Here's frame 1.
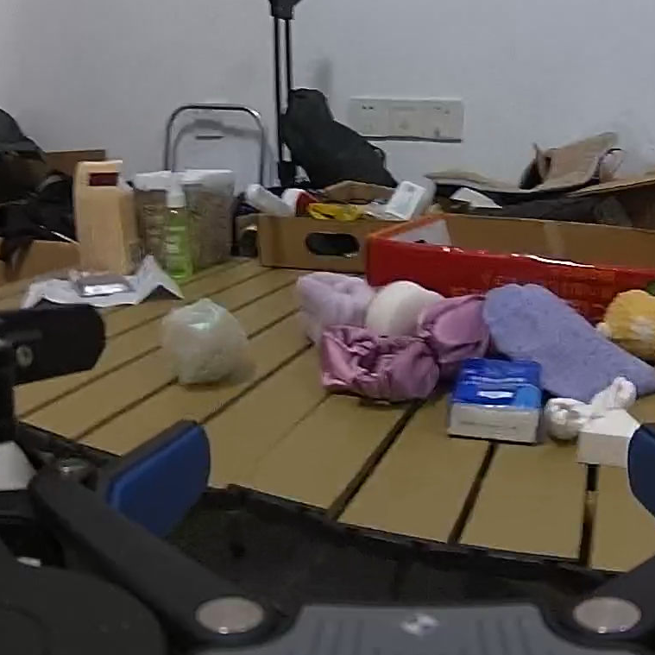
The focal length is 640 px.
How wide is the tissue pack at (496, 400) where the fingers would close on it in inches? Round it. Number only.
2
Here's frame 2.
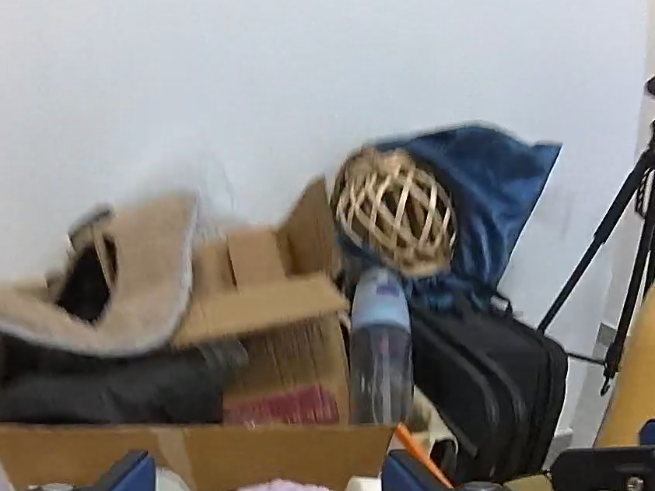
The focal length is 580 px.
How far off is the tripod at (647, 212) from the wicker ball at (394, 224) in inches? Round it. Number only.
20
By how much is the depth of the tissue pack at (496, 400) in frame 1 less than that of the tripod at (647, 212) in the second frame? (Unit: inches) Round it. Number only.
20
